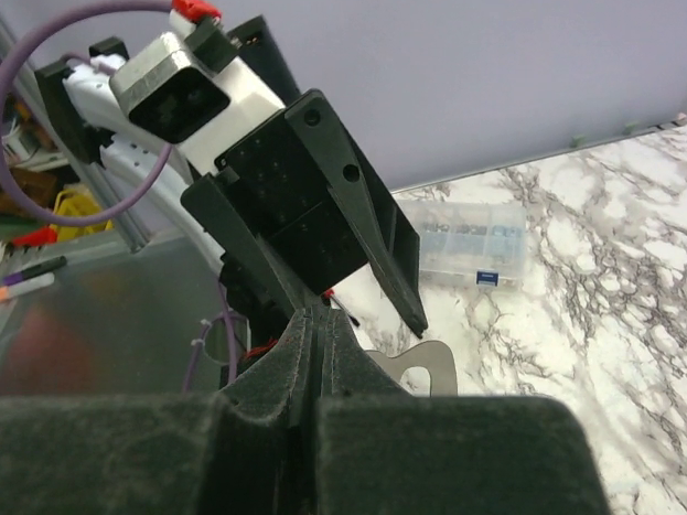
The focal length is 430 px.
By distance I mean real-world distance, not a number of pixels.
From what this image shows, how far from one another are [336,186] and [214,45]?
83 millimetres

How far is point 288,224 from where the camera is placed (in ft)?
0.787

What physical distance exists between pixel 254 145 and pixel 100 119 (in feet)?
1.024

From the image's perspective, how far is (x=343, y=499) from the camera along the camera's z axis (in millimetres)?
28

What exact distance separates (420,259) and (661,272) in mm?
305

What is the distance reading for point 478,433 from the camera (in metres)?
0.031

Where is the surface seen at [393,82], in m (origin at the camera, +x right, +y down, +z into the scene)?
(0.080, -0.283, 0.698)

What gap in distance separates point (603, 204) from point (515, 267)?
219mm

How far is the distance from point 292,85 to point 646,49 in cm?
73.7

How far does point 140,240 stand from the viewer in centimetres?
79.0

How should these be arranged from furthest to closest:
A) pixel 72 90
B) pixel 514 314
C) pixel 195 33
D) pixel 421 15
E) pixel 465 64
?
pixel 465 64
pixel 421 15
pixel 514 314
pixel 72 90
pixel 195 33

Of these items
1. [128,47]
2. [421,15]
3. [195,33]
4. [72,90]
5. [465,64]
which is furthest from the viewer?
[465,64]

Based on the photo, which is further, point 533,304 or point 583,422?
point 533,304

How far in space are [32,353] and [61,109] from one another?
0.408 m

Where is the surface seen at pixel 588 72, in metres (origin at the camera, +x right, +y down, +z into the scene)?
(0.419, -0.317, 0.736)

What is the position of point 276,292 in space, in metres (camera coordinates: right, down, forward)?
(-0.033, 0.017, 0.210)

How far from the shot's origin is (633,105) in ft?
2.596

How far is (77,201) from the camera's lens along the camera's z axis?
6.640 feet

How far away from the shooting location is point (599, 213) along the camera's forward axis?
25.32 inches

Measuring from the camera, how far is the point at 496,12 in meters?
0.651

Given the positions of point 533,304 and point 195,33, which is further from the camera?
point 533,304

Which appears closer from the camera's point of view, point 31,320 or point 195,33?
point 195,33

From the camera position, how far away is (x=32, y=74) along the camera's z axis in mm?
557
